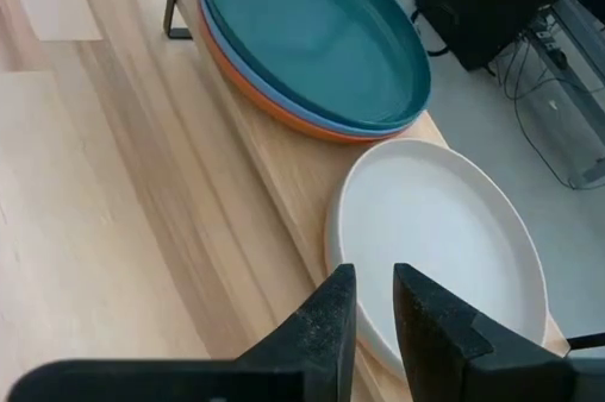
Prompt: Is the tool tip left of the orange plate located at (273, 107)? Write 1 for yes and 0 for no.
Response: 0

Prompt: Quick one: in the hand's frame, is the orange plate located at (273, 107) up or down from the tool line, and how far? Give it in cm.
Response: The gripper should go 3.1 centimetres up.

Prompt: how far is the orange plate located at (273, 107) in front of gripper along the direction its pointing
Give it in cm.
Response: Estimated 16.0 centimetres.

